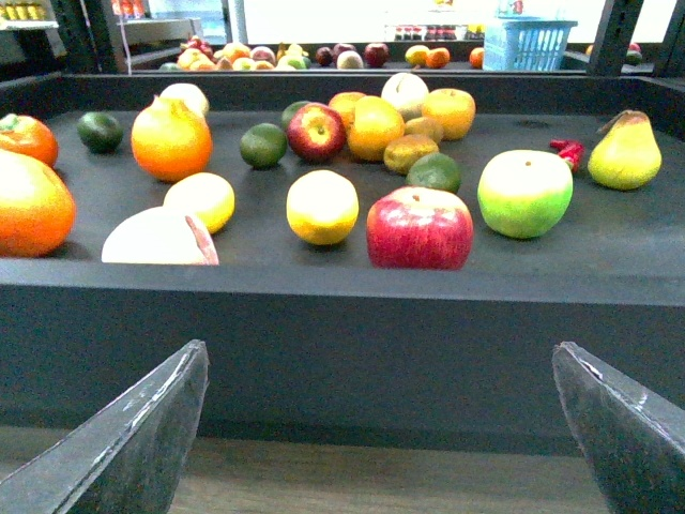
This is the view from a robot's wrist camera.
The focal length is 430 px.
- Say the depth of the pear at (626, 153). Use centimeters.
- Around 49.8 centimeters.
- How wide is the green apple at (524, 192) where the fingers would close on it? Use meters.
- Around 0.085 meters.
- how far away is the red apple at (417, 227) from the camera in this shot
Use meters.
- Around 0.303 meters.
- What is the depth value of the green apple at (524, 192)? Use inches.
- Around 15.0 inches.
